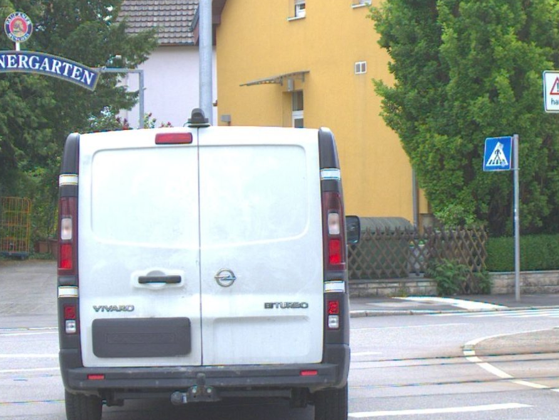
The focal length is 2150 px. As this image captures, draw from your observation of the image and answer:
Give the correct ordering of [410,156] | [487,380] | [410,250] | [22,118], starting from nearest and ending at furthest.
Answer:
[487,380]
[410,250]
[410,156]
[22,118]

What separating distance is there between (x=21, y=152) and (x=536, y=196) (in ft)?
55.9

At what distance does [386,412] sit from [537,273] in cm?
2319

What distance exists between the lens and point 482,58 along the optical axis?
1571 inches

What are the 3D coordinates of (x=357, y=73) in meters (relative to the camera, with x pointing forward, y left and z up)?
(45.03, -1.64, 2.83)

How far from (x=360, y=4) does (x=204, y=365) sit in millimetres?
32376

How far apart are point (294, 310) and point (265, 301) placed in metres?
0.18

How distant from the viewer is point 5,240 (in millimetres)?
48065

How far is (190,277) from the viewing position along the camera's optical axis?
13.0 m

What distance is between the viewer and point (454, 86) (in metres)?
40.3

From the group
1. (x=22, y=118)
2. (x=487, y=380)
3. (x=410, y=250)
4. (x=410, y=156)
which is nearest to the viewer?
(x=487, y=380)

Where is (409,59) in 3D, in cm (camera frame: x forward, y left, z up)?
(4322, -260, 298)

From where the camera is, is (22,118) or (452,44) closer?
(452,44)

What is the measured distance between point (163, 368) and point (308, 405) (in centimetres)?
92

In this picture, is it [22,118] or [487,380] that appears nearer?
[487,380]

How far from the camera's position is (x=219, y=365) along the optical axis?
42.6 feet

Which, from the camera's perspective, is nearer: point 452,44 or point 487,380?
point 487,380

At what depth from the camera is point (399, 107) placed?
43.5 m

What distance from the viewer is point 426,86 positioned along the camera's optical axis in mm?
40898

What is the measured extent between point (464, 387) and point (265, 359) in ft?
18.6

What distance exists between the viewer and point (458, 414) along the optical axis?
1534 cm

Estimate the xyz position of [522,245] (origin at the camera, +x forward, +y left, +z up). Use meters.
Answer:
(40.54, -4.54, -0.67)

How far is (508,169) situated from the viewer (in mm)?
38688
